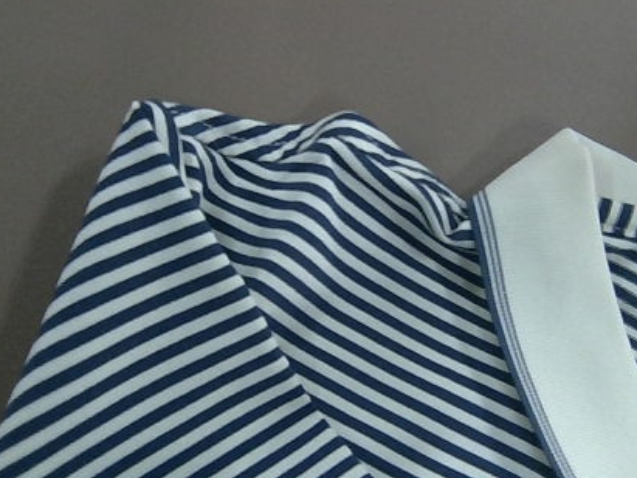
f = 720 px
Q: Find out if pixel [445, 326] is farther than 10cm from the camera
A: yes
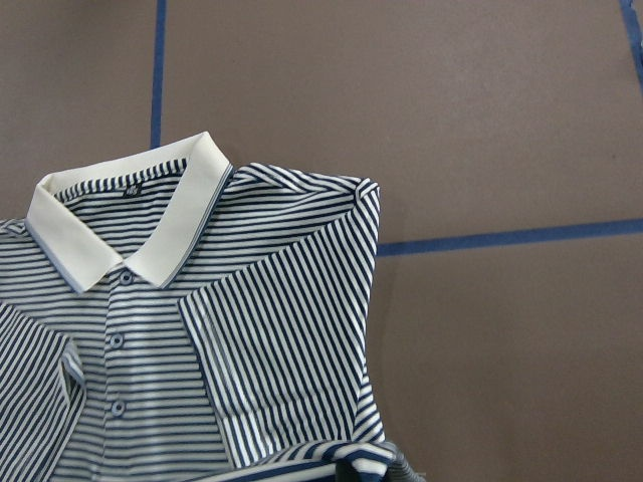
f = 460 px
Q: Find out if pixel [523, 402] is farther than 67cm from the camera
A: no
